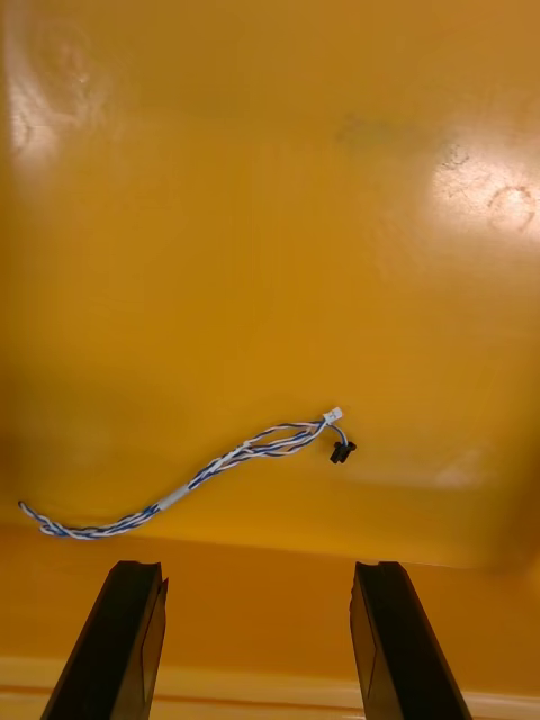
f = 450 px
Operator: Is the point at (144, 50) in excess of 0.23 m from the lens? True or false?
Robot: false
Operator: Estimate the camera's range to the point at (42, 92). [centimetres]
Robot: 16.3 cm
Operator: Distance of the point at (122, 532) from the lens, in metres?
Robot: 0.226 m
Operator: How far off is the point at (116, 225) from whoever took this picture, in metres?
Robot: 0.180 m
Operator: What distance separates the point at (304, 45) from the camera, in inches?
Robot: 6.4 in
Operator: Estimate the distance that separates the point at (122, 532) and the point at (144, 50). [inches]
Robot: 8.4 in
